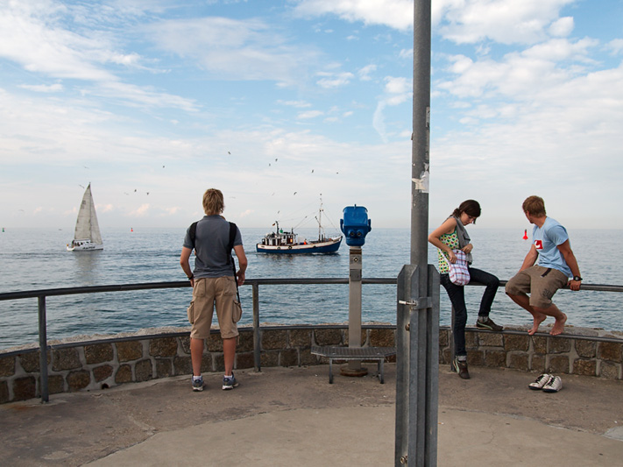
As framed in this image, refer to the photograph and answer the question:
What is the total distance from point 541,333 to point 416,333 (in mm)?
3654

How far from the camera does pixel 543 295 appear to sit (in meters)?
5.13

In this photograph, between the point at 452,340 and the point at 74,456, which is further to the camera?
the point at 452,340

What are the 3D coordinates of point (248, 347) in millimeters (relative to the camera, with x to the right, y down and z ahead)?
(-694, 1254, 5851)

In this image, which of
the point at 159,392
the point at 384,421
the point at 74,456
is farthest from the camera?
the point at 159,392

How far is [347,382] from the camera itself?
5455 mm

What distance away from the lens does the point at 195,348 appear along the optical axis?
5.14 metres

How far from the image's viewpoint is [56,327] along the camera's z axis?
1161 inches

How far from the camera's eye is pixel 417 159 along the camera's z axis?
256cm

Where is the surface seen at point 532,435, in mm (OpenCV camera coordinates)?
(1646, 1510, 3978)

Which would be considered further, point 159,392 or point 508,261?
point 508,261

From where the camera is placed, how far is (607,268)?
56.1m

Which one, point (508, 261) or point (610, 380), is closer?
point (610, 380)

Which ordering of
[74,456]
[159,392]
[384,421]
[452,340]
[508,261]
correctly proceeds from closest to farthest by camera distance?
1. [74,456]
2. [384,421]
3. [159,392]
4. [452,340]
5. [508,261]

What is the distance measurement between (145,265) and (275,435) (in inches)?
2778

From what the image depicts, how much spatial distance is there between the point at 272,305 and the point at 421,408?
32549 mm

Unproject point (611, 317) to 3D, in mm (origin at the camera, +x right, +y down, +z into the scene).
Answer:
(15548, 4370, 27715)

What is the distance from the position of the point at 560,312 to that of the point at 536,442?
194cm

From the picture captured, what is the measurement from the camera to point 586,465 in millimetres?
3446

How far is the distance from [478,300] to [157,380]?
28288mm

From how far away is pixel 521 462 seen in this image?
3.51m

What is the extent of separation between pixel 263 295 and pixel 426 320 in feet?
125

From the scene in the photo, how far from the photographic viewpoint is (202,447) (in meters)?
3.74
